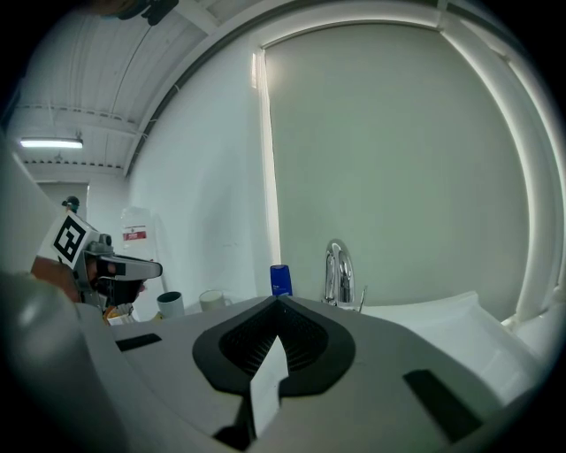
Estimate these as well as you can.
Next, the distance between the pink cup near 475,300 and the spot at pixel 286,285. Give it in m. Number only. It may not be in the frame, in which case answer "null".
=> null
Estimate depth: the pale cup near 212,300. Give it in m. Number only. It may not be in the frame, in which case answer "null".
=> 0.363
